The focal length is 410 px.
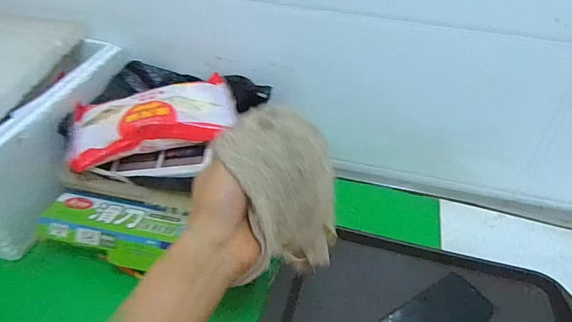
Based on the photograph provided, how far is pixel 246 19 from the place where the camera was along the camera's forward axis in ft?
2.415

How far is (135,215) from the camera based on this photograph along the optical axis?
2.012ft

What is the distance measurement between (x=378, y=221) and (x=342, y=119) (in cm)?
22.8

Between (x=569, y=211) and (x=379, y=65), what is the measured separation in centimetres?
44.1

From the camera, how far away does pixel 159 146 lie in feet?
2.071

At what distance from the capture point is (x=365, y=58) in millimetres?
787

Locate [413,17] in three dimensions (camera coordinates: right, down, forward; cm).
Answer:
(23.6, -26.5, 75.1)

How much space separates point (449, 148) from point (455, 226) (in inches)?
6.62

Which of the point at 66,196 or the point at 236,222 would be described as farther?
the point at 66,196

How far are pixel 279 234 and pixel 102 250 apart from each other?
0.336 m

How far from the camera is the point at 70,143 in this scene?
0.620 m

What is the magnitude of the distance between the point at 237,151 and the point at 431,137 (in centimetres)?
58.5

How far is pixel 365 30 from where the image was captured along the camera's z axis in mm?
765

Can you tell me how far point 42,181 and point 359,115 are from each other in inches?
22.38

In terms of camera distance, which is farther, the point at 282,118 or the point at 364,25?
the point at 364,25

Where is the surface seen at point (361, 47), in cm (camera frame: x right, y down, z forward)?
(14.4, -21.6, 77.9)

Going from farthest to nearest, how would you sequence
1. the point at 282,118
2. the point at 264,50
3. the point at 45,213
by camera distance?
the point at 264,50 > the point at 45,213 > the point at 282,118

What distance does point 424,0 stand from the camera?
73.7 centimetres

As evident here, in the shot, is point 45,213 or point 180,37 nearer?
point 45,213

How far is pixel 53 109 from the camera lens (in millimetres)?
635

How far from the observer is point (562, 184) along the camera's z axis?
0.738 m

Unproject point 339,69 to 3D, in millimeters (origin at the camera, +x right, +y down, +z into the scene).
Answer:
(104, -176, 792)

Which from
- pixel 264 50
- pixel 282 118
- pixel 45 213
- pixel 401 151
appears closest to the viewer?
pixel 282 118
